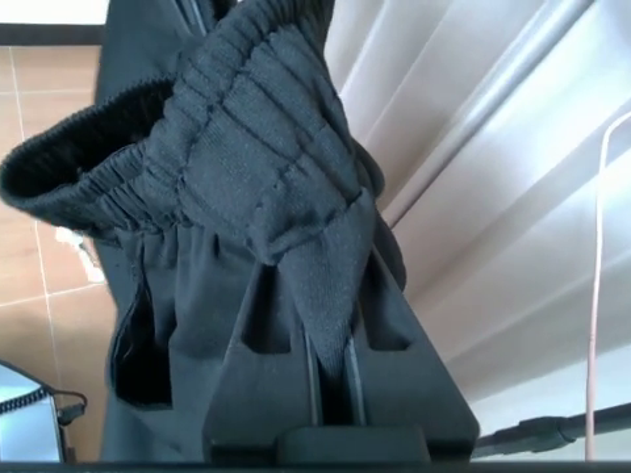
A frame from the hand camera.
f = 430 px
Query: Let me know the depth of the surface at x=33, y=293.
Result: around 111.4cm
Query: Let me know the depth of the surface at x=559, y=410.
Result: around 79.9cm
Query: Let me know the depth of the surface at x=40, y=365.
Result: around 104.0cm
Query: Let me know the depth of the surface at x=493, y=74.
Result: around 74.5cm
Query: Let me know the depth of the surface at x=544, y=147.
Result: around 72.7cm
Query: Let me know the depth of the surface at x=619, y=197.
Result: around 64.9cm
Query: Along the viewing direction, how far away is the surface at x=589, y=93?
Result: around 65.0cm
